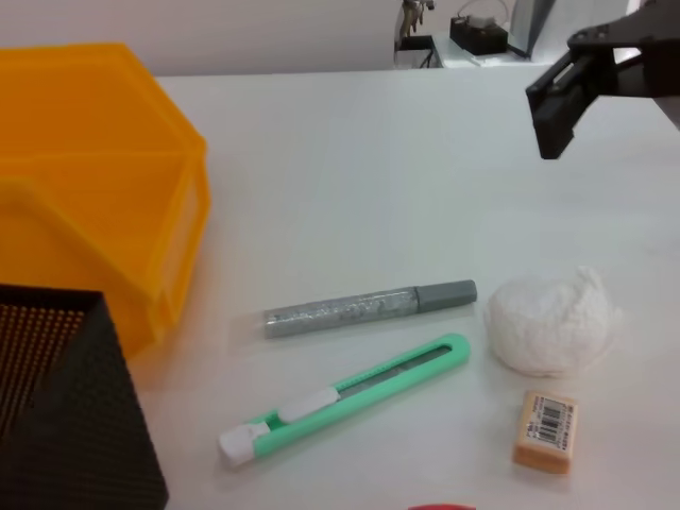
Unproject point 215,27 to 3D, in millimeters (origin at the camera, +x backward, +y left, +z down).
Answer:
(-609, 110, -216)

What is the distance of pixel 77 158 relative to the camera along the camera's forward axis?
379mm

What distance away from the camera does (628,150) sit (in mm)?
468

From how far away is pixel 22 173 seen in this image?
0.387 meters

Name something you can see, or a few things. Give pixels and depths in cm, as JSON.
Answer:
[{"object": "art knife", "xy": [351, 396], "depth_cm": 29.1}]

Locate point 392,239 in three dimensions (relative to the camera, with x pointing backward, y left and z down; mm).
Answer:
(-396, -37, -11)

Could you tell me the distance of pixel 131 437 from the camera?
0.225m

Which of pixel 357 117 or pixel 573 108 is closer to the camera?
pixel 573 108

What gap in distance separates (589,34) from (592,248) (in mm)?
145

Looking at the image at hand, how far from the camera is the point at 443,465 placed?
270mm

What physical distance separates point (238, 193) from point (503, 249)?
182mm

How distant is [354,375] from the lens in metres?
0.302

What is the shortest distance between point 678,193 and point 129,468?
0.369 m

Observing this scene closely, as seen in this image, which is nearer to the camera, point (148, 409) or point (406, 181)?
point (148, 409)

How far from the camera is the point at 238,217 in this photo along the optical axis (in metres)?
0.424

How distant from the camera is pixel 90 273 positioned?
0.263 m

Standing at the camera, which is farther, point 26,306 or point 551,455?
point 551,455

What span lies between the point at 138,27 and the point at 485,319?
1.470ft
